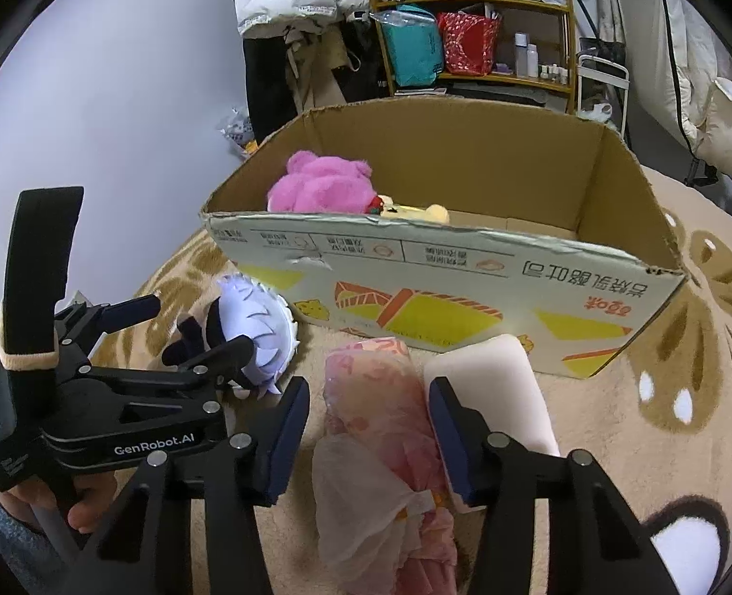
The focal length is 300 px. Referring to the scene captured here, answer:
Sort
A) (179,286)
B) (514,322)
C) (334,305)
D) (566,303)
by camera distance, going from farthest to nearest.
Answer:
(179,286)
(334,305)
(514,322)
(566,303)

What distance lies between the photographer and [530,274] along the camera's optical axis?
99mm

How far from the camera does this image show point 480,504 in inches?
2.31

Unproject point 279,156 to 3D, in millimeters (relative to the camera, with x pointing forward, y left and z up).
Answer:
(201, 66, 108)

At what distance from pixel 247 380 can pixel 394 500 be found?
0.12 meters

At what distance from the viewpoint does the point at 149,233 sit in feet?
2.85

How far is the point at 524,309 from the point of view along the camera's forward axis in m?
0.12

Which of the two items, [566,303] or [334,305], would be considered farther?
[334,305]

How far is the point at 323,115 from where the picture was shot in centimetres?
21.5

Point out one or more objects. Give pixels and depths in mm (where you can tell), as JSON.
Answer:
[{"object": "pink plush", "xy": [323, 187], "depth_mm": 145}, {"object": "cardboard box", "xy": [466, 278], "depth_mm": 115}, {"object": "shelf", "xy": [514, 80], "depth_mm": 732}, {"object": "yellow plush", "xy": [418, 213]}, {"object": "cream soft block", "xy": [495, 388], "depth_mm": 115}, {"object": "pink tissue pack", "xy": [380, 422], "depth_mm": 117}]

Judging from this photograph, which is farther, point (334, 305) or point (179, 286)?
point (179, 286)

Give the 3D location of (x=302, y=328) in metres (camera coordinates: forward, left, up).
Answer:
(0.219, 0.048, -0.023)

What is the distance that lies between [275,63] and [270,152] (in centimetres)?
94.0

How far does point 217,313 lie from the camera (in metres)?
0.18

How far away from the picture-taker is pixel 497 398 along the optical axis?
113mm

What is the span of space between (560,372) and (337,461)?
142mm

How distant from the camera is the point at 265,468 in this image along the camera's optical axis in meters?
0.07

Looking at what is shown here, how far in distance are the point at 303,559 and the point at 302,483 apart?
49mm
